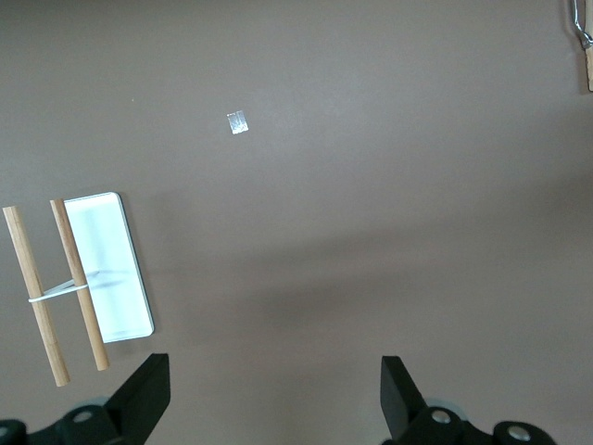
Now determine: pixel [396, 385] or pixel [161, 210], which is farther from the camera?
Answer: Pixel [161, 210] lies farther out.
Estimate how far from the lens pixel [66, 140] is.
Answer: Roughly 55.5cm.
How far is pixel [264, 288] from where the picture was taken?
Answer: The depth is 58.3cm.
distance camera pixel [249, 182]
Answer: Close to 55.6cm.
